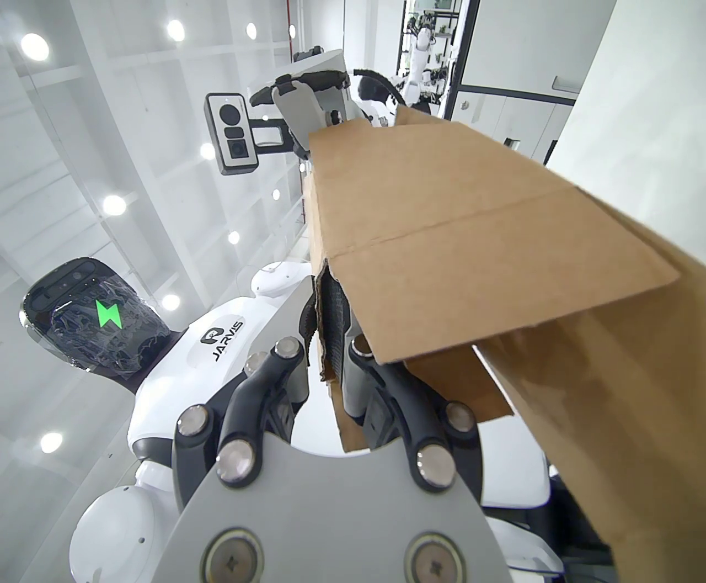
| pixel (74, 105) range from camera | 3103 millimeters |
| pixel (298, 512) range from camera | 53 millimeters |
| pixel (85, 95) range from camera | 3180 millimeters |
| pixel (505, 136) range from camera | 700 millimeters |
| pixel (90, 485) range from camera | 3452 millimeters |
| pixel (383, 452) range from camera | 63 millimeters |
